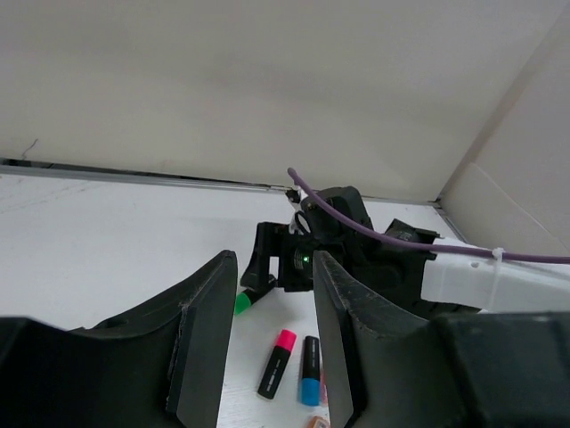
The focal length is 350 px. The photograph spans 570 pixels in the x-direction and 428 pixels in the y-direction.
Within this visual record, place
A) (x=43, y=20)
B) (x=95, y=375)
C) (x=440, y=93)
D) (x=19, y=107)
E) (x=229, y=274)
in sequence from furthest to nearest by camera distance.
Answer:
(x=440, y=93) → (x=19, y=107) → (x=43, y=20) → (x=229, y=274) → (x=95, y=375)

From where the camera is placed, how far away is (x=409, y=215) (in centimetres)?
94.1

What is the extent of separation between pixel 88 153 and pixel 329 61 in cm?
50.4

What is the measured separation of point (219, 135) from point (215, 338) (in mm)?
666

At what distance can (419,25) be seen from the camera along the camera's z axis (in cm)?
68.3

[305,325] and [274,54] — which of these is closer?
[305,325]

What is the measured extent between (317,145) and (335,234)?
17.28 inches

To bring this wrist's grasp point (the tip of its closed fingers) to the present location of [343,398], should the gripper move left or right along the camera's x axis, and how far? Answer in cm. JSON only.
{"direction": "right", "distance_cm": 1.8}

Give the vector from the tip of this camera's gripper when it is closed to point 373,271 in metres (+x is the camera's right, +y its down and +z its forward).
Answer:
(0.103, 0.043, 0.242)

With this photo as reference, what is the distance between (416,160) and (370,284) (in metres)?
0.637

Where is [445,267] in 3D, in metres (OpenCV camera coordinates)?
(0.164, 0.050, 0.359)

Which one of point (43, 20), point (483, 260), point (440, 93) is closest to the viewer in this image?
point (483, 260)

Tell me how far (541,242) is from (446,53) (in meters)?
0.483

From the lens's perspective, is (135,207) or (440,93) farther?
(440,93)

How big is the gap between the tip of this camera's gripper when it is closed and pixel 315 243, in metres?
0.307

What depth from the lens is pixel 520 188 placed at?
2.793 feet

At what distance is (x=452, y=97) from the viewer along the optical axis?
826 mm

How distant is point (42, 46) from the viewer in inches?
21.12

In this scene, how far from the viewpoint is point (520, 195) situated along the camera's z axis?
851mm

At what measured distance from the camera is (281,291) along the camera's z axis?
0.620 meters

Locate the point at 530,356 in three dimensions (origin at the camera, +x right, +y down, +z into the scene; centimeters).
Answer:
(2.2, 1.3, 3.1)

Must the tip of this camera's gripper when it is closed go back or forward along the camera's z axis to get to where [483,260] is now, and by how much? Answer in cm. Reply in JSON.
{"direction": "forward", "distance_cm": 20.5}

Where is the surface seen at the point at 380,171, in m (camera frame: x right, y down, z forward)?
(0.248, -0.126, 0.926)

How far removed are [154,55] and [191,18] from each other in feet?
0.293

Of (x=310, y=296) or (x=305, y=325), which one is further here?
(x=310, y=296)

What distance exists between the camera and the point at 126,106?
0.633 meters

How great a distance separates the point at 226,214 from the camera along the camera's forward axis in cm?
72.0
